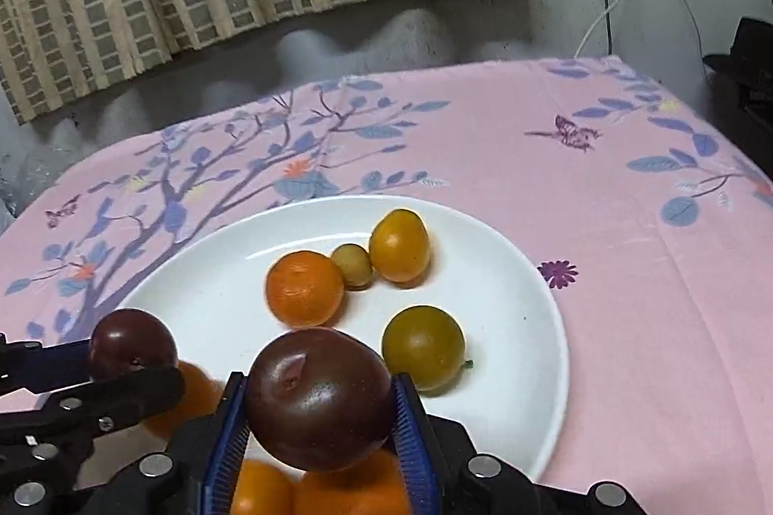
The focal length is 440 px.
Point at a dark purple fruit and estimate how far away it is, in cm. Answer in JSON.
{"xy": [317, 397], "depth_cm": 10.2}
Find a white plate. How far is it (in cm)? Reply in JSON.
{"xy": [207, 292], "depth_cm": 28.9}
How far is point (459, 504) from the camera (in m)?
0.07
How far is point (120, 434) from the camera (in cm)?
20.9
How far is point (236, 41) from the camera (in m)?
0.94
